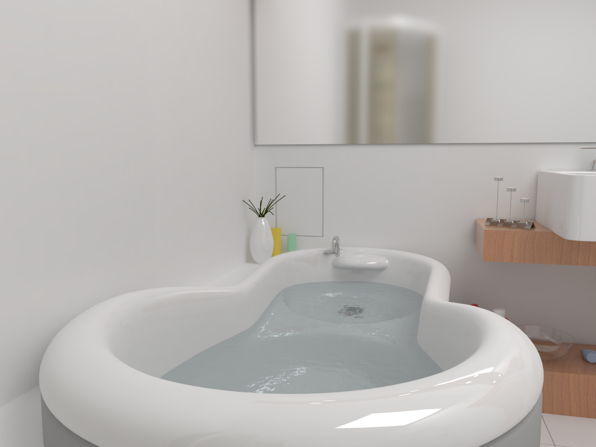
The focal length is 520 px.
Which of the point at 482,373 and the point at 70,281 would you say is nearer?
the point at 482,373

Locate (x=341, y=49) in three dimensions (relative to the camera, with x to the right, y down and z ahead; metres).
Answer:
(0.20, -0.79, 2.34)

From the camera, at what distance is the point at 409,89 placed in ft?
7.54

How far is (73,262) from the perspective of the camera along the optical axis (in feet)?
4.05

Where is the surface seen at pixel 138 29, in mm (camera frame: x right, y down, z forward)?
(-458, -557, 1480)

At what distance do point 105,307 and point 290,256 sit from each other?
1.15m

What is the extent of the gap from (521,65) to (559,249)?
81cm

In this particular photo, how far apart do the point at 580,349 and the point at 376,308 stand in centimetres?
99

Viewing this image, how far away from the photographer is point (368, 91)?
234 centimetres

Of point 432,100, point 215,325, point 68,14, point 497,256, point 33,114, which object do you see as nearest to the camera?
point 33,114

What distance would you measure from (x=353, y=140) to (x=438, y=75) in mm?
463

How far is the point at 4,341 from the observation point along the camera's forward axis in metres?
1.04

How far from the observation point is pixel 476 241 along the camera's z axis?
2.22 meters

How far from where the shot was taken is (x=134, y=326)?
122cm

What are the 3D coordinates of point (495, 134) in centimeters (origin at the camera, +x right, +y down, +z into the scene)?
(85, -39, 224)

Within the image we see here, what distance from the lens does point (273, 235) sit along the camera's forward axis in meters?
2.50

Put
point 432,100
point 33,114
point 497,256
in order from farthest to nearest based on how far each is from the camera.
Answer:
point 432,100, point 497,256, point 33,114

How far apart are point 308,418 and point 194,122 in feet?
4.54

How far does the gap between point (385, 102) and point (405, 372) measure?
137cm

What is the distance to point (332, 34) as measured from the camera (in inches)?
92.4

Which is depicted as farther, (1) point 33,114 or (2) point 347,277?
(2) point 347,277

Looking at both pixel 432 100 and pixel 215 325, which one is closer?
pixel 215 325

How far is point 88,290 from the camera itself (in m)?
1.29
